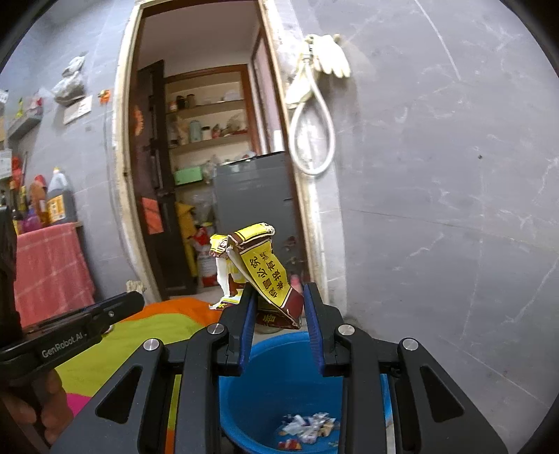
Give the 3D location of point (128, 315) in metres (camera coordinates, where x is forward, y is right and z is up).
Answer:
(0.132, -0.120, -0.066)

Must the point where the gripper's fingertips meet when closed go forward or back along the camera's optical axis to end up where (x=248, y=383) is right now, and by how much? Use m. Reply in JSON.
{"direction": "forward", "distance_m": 0.183}

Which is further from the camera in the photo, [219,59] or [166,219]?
[219,59]

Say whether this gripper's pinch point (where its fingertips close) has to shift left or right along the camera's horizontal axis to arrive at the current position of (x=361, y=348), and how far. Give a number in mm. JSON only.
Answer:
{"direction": "right", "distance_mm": 29}

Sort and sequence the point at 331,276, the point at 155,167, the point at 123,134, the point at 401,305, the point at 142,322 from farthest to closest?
1. the point at 155,167
2. the point at 331,276
3. the point at 123,134
4. the point at 401,305
5. the point at 142,322

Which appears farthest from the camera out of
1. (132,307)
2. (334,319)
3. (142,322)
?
(142,322)

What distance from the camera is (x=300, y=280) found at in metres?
1.103

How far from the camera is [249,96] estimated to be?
1.799 m

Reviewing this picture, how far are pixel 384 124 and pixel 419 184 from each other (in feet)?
0.644

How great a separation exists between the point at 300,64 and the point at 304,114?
21.8 centimetres

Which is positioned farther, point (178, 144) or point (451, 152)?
point (178, 144)

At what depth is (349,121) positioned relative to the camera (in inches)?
24.87

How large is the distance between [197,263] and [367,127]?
60.85 inches

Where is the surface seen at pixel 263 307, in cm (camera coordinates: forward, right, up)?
(11.1, -0.8, -4.0)

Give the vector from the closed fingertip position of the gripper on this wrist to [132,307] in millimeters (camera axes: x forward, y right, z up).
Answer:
(11, -120, -25)

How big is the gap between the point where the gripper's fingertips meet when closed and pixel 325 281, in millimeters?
824

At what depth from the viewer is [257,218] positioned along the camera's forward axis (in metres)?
1.173

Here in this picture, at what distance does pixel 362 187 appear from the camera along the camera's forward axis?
2.185 ft

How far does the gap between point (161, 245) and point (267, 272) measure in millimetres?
1594

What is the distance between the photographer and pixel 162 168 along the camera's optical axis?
1409 millimetres

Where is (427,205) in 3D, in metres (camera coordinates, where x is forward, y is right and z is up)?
(0.417, 0.358, 0.066)

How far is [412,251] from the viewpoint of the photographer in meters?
0.495

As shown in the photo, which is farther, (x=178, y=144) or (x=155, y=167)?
(x=178, y=144)

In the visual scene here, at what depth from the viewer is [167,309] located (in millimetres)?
340

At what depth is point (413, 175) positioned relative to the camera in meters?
0.443

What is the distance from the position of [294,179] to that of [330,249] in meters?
0.327

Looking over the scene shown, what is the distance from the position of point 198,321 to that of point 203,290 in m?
1.385
